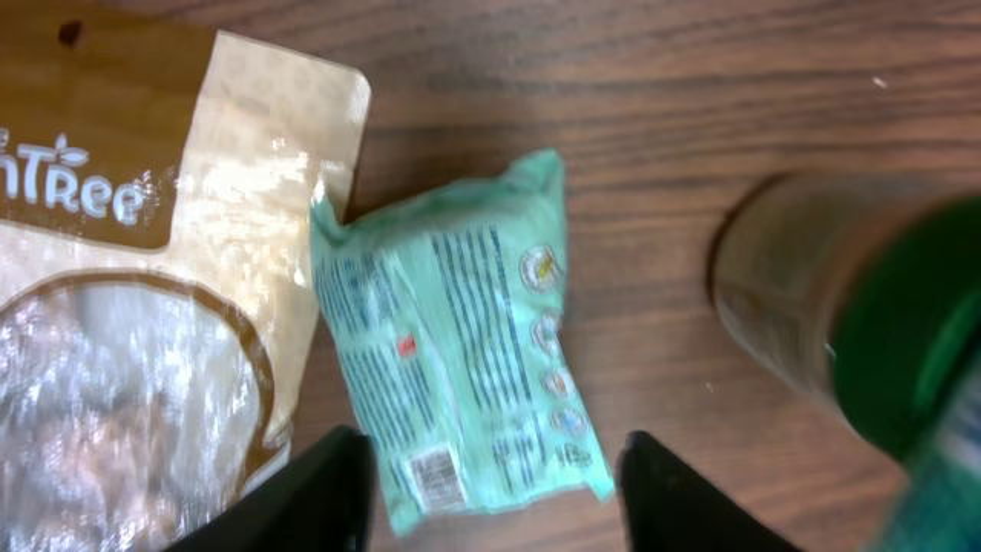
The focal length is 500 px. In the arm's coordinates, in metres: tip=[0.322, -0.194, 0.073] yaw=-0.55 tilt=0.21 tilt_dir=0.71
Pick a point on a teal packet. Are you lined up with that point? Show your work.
Teal packet: at (440, 273)
Where the gripper would land: (478, 349)
Gap right in the picture ≈ -0.011 m
Gap up in the picture ≈ 0.023 m
Picture right, in the arm's axes = (cos(yaw), sin(yaw)) = (cos(-0.55), sin(-0.55)) = (0.853, -0.523)
Picture up, in the arm's axes = (-sin(yaw), cos(yaw)) = (0.523, 0.853)
Move = gap right × picture right + gap up × picture up = -0.011 × (0.853, -0.523) + 0.023 × (0.523, 0.853) = (0.003, 0.025) m
Goal = tip + move = (0.322, -0.194) + (0.003, 0.025) = (0.325, -0.169) m
Distance to move = √(0.003² + 0.025²) = 0.025 m
Lined up (within 0.02 m)? 0.025 ≥ 0.02, so no
